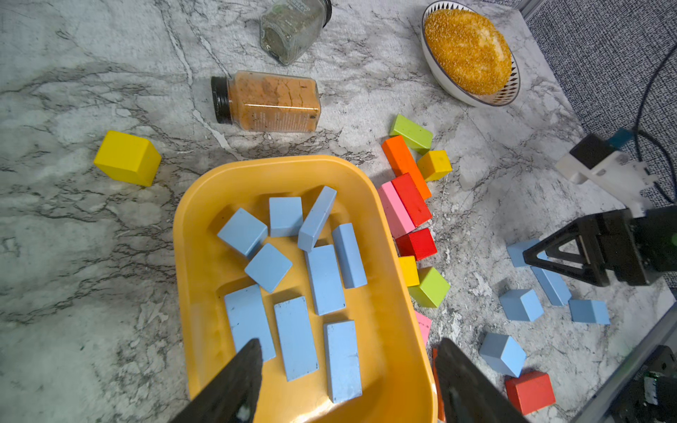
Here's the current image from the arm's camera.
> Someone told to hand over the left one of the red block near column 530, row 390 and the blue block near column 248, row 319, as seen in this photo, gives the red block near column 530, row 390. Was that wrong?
yes
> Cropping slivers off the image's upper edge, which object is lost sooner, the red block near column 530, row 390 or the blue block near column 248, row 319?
the blue block
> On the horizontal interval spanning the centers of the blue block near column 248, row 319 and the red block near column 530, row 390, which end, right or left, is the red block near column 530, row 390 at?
right
